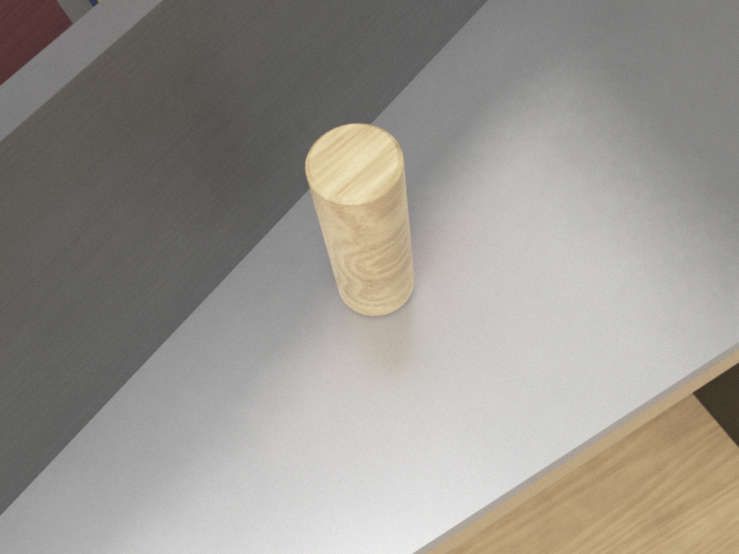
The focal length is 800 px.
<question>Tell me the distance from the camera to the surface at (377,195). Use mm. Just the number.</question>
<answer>222</answer>
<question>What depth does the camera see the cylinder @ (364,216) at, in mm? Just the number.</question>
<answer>227</answer>
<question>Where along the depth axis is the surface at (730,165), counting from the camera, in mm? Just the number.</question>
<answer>304</answer>
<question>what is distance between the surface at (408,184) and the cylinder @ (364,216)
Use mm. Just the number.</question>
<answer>90</answer>
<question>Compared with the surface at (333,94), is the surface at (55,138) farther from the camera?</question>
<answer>No.</answer>
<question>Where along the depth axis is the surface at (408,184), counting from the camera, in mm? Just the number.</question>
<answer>313</answer>
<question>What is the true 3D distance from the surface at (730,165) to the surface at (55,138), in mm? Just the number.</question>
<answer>239</answer>
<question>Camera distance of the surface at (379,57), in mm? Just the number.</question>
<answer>304</answer>
